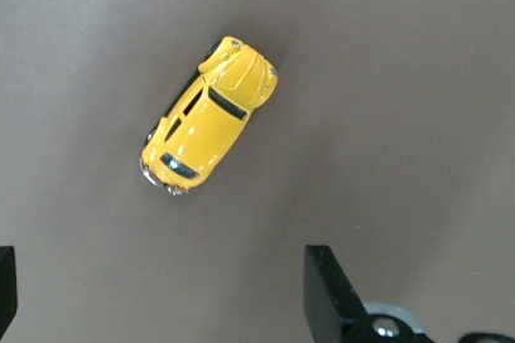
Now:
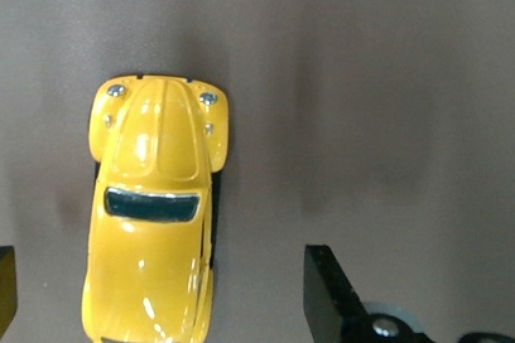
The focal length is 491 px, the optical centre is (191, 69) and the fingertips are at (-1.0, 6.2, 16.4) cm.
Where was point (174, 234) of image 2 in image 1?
[230, 122]
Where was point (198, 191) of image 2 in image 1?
[248, 110]
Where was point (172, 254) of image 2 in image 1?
[224, 131]
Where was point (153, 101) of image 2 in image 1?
[250, 60]
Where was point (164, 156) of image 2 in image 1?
[242, 87]
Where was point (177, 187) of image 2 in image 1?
[240, 103]
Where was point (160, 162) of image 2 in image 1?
[239, 88]
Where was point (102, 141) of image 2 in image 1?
[215, 64]
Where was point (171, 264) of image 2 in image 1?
[221, 136]
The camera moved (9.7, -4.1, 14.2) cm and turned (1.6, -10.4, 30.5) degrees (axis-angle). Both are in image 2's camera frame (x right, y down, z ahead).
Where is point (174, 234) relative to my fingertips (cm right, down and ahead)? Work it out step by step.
In image 1: (230, 122)
Lens distortion: small
Corrected for the turn = (230, 122) rotated by (-1.6, 10.4, -30.5) degrees = (344, 85)
Parallax in x = 344 - 174 = 170 px
Pixels from centre = 344 - 191 = 153 px
Depth = (focal length × move right - pixels from centre × move ahead) / parallax = (491 × 9.7 - 153 × 14.2) / 170 = (4762.7 - 2172.6) / 170 = 2590.1 / 170 = 15.2 cm
Right of the camera = (x - centre x) × depth / focal length = (174 - 191) × 15.2 / 491 = -0.5 cm
Down from the camera = (y - centre y) × depth / focal length = (234 - 69) × 15.2 / 491 = 5.1 cm
Offset = (right, down, depth) - fingertips = (-0.5, 5.1, 15.2) - (-1.0, 6.2, 16.4) = (0.5, -1.1, -1.2) cm
If I closed now, would that point be between the fingertips? maybe
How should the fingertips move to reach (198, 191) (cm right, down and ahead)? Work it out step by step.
In image 1: (248, 110)
Lens distortion: small
Corrected for the turn = (248, 110) rotated by (-1.6, 10.4, -30.5) degrees = (355, 65)
Parallax in x = 355 - 198 = 157 px
Pixels from centre = 355 - 191 = 164 px
Depth = (focal length × move right - pixels from centre × move ahead) / parallax = (491 × 9.7 - 164 × 14.2) / 157 = (4762.7 - 2328.8) / 157 = 2433.9 / 157 = 15.5 cm
Right of the camera = (x - centre x) × depth / focal length = (198 - 191) × 15.5 / 491 = 0.2 cm
Down from the camera = (y - centre y) × depth / focal length = (191 - 69) × 15.5 / 491 = 3.9 cm
Offset = (right, down, depth) - fingertips = (0.2, 3.9, 15.5) - (-1.0, 6.2, 16.4) = (1.2, -2.3, -0.9) cm
If I closed now, would that point be between the fingertips? no
